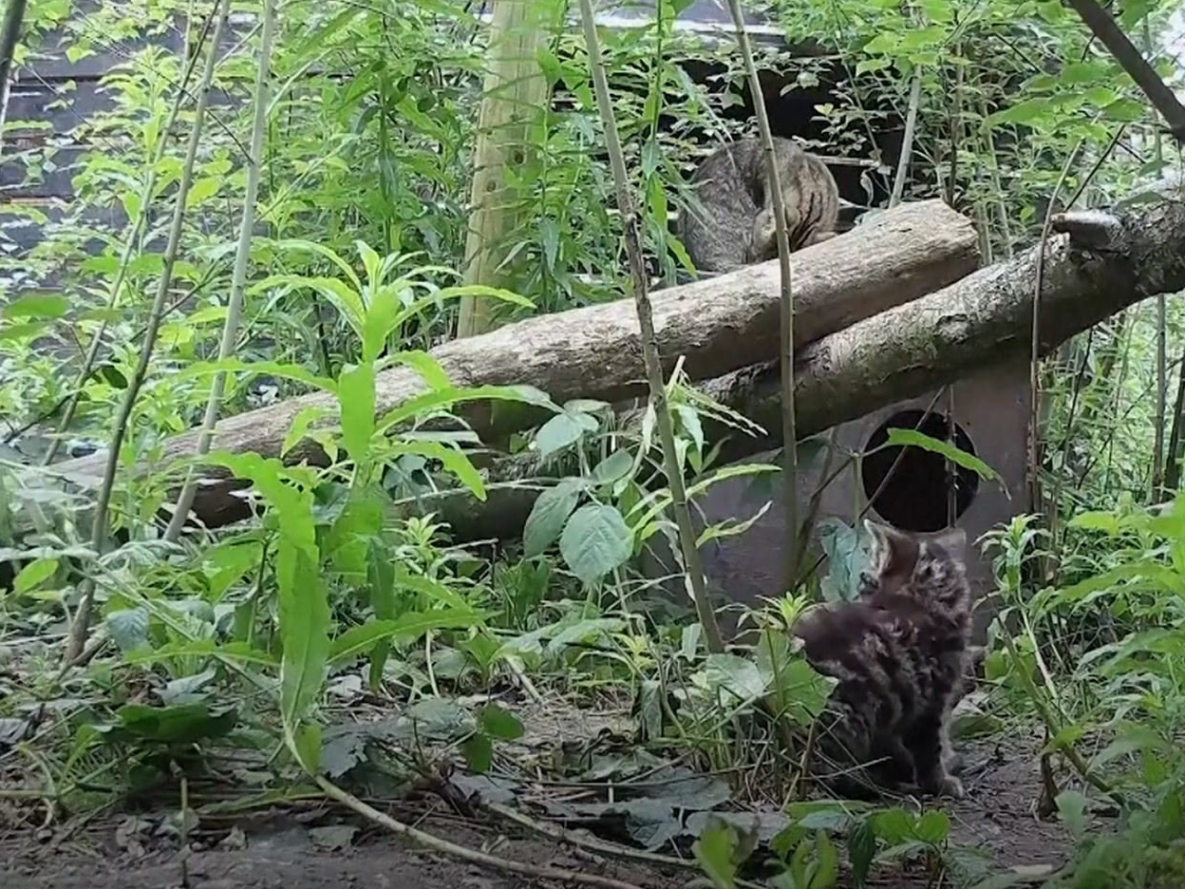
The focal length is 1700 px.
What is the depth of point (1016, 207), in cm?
233.8
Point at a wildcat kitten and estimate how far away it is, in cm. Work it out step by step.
Position in the image: (896, 664)
Edge pixels: (878, 784), (914, 537)
Span in pixels = √((914 − 878)² + (784 − 537)²) = 250 px
True span ≈ 23.1 cm
Depth = focal length × true span ÷ span in pixels = 1700 × 23.1 ÷ 250 = 157.1 cm
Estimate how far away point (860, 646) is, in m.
1.570
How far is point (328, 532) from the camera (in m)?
1.178
